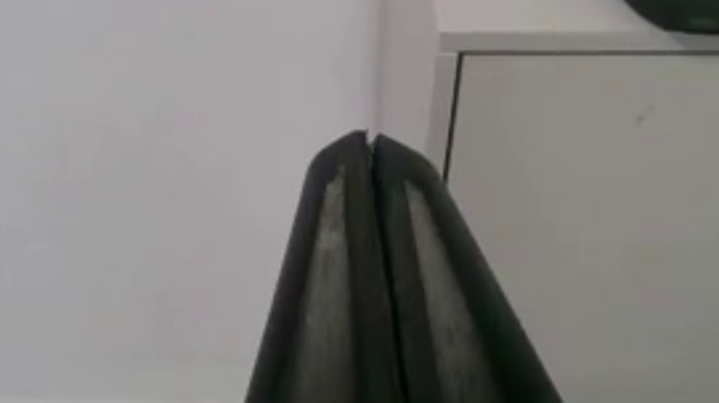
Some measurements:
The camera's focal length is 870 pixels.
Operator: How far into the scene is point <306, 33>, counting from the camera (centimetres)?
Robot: 72.4 centimetres
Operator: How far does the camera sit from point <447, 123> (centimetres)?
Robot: 40.8 centimetres
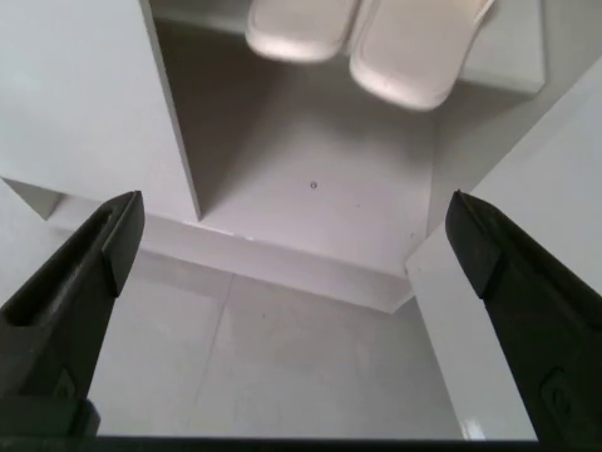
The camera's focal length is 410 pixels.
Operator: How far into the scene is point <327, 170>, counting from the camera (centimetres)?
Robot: 49.2 centimetres
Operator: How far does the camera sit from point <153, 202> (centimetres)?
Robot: 43.1 centimetres
